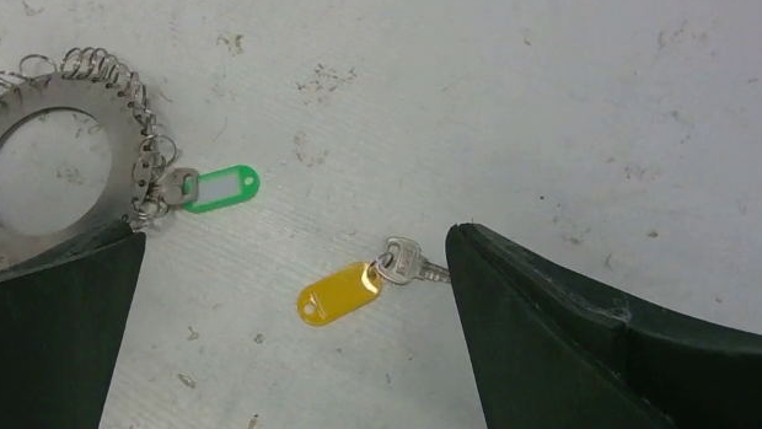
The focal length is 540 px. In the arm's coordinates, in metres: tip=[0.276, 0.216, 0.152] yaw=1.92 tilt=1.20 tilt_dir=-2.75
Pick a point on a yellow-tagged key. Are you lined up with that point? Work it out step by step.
Yellow-tagged key: pixel (343, 291)
Where the gripper would land, going straight down: (330, 285)
Error right in the picture: about 0.006 m
Error up in the picture: about -0.003 m
Picture right, in the arm's axes = (cos(yaw), sin(yaw)) = (cos(1.92), sin(1.92)) = (-0.342, 0.940)
Picture up, in the arm's axes = (-sin(yaw), cos(yaw)) = (-0.940, -0.342)
Move = error right * picture right + error up * picture up = 0.006 * (-0.342, 0.940) + (-0.003) * (-0.940, -0.342) = (0.001, 0.007) m
Goal = tip + move = (0.276, 0.216) + (0.001, 0.007) = (0.277, 0.223) m
Distance to move = sqrt(0.001^2 + 0.007^2) = 0.007 m
Lined up (within 0.02 m)? 0.007 < 0.02, so yes
